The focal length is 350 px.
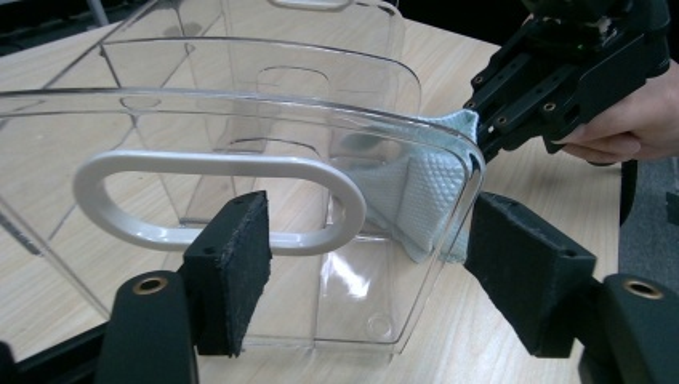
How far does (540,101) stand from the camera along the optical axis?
0.570 feet

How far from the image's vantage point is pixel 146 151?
0.331ft

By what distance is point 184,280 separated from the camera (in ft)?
0.218

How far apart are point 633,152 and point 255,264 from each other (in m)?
0.246

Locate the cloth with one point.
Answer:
(425, 192)

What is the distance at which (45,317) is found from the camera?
7.43 inches

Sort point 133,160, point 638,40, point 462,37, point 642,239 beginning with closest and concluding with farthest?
point 133,160 → point 638,40 → point 462,37 → point 642,239

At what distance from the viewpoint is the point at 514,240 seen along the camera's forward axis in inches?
3.17

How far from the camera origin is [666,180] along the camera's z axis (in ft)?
4.305

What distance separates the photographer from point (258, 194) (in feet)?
0.302

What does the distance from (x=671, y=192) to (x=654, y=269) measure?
43.0 centimetres

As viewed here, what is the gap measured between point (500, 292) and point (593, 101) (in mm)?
141

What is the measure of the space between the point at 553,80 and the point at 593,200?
0.158 m

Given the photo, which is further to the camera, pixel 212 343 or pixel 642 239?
pixel 642 239

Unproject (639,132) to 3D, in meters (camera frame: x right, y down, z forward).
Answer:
(0.175, -0.035, 0.202)

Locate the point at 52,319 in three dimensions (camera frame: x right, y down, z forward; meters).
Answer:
(-0.157, 0.069, 0.188)

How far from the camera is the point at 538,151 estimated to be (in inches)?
12.72

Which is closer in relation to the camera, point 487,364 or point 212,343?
point 212,343
